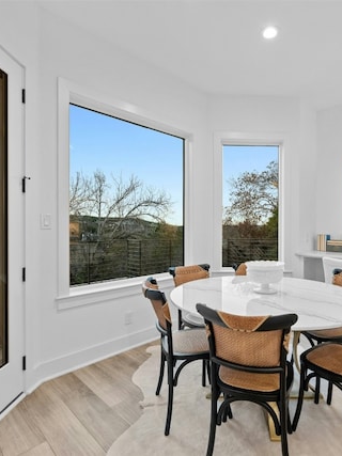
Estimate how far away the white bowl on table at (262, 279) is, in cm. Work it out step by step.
Endpoints: (246, 275), (283, 275)
Real size ≈ 24.8 cm
Size in the image = 283 - 246 = 37 px
Focal length ≈ 290 px
Depth = focal length · real size / size in the image = 290 · 24.8 / 37 = 194.4 cm
